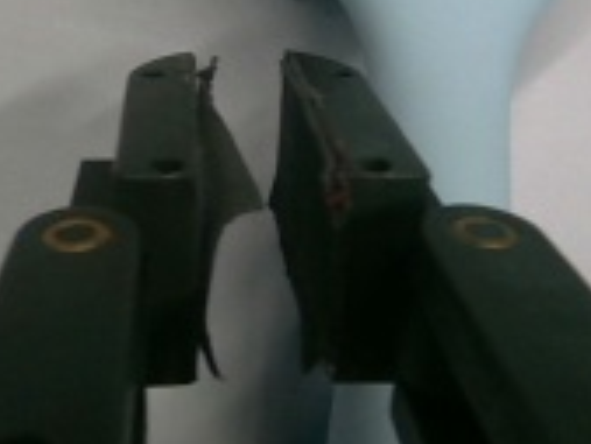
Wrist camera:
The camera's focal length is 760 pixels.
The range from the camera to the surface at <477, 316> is 0.066 m.
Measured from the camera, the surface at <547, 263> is 0.076 m away.
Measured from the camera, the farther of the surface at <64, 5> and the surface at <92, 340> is the surface at <64, 5>.
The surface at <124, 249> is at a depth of 0.072 m.
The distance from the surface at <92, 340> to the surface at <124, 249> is 0.012 m.
